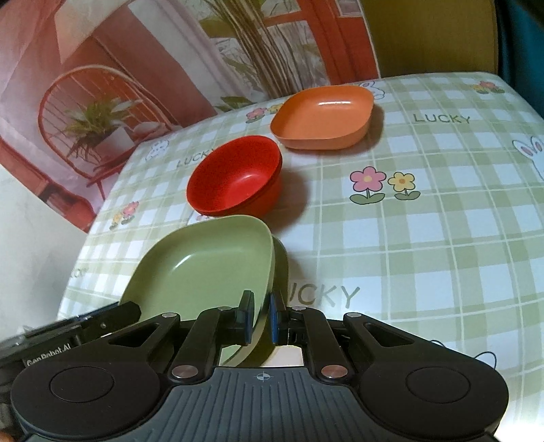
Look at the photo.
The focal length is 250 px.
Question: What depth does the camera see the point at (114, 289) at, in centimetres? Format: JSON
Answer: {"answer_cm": 34.7}

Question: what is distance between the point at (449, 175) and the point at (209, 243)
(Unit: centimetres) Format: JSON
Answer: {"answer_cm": 26.8}

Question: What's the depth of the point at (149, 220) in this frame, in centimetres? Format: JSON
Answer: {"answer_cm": 39.9}

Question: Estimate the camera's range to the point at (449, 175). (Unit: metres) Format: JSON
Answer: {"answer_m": 0.224}

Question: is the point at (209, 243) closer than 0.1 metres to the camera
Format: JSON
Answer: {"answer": false}

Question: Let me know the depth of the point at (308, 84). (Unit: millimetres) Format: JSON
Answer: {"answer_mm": 468}

